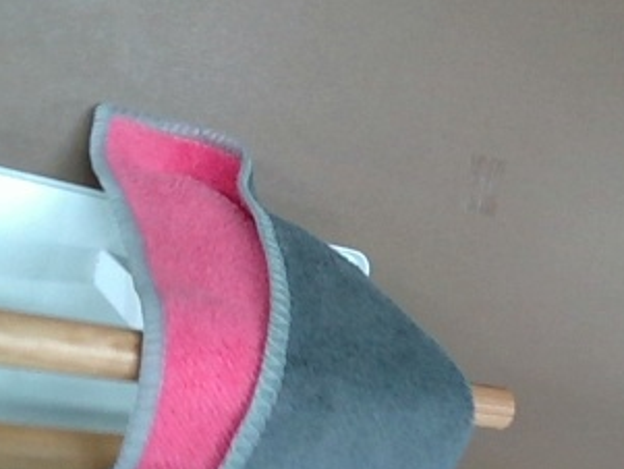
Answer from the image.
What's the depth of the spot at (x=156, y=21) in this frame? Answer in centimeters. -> ~33.3 centimeters
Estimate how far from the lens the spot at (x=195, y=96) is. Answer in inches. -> ~13.6 inches
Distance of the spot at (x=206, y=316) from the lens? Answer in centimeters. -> ~22.1 centimeters
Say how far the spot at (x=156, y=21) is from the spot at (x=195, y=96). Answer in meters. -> ~0.032 meters
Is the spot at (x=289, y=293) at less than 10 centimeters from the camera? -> no
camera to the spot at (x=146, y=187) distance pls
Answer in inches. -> ~11.4 inches
